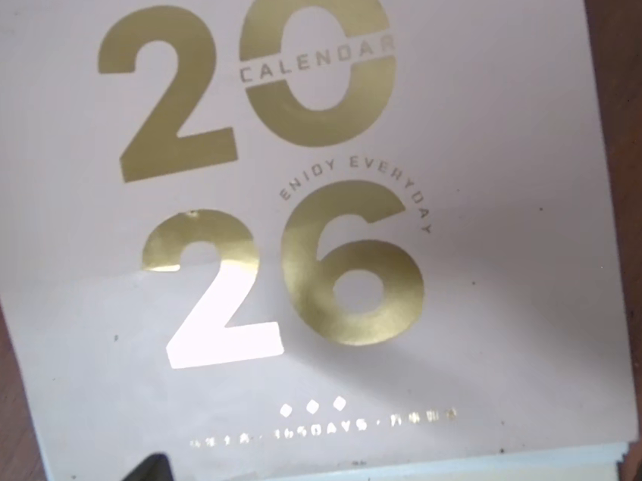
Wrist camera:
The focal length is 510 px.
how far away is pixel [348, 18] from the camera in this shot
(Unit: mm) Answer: Approx. 117 millimetres
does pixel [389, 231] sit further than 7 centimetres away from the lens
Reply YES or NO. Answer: YES
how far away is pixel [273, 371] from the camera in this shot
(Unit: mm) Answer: Approx. 139 millimetres
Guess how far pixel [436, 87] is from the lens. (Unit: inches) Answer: Approx. 4.6 inches
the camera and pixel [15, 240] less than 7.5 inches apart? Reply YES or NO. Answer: YES
